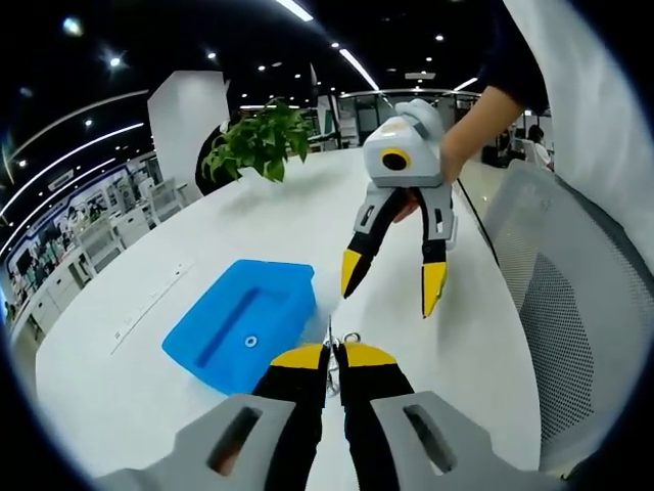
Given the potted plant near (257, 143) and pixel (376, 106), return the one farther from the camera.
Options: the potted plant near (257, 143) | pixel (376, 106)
pixel (376, 106)
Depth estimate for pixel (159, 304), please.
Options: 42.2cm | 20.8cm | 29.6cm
29.6cm
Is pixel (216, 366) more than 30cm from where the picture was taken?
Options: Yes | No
No
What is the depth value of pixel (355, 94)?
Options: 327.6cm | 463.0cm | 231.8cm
463.0cm
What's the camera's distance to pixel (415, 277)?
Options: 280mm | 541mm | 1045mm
280mm
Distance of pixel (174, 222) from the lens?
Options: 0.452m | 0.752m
0.752m
